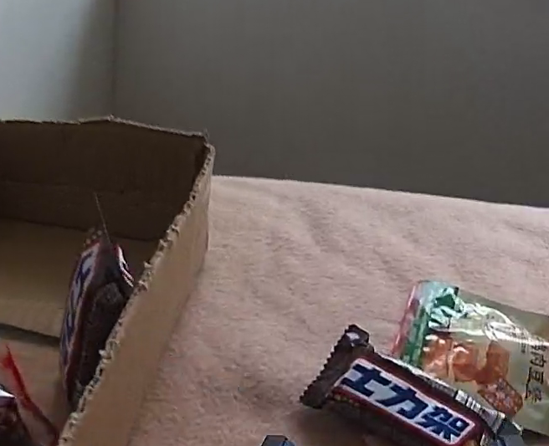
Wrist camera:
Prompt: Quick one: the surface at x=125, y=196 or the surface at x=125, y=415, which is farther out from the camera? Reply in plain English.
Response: Of the surface at x=125, y=415 and the surface at x=125, y=196, the one sitting further away is the surface at x=125, y=196.

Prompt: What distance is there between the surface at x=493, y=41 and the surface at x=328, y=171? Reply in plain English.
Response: The 3D distance between the surface at x=493, y=41 and the surface at x=328, y=171 comes to 31.6 cm.

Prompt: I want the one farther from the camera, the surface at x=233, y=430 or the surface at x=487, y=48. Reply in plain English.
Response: Comparing the surface at x=233, y=430 with the surface at x=487, y=48, the object at greater depth is the surface at x=487, y=48.

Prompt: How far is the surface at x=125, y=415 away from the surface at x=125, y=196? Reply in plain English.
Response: distance from the surface at x=125, y=415 to the surface at x=125, y=196 is roughly 13.3 cm

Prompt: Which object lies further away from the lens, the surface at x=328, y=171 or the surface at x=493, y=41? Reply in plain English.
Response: Of the surface at x=328, y=171 and the surface at x=493, y=41, the one sitting further away is the surface at x=328, y=171.

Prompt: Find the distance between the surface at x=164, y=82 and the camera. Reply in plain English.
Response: The scene depth at the surface at x=164, y=82 is 73.1 cm.

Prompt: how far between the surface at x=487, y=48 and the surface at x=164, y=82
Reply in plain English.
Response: The direct distance between the surface at x=487, y=48 and the surface at x=164, y=82 works out to 46.4 cm.

